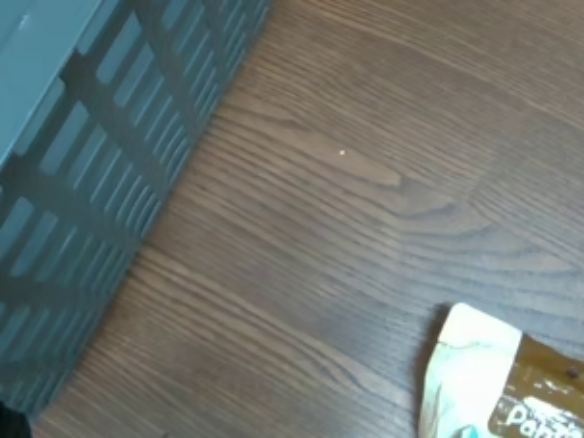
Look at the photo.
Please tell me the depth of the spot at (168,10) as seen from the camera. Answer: 23.7 cm
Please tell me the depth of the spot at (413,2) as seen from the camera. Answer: 44.6 cm
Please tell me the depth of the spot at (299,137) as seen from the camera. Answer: 42.9 cm
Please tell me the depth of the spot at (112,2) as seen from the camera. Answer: 18.9 cm
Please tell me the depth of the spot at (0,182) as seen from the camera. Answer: 18.3 cm
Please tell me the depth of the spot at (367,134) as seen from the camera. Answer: 42.8 cm
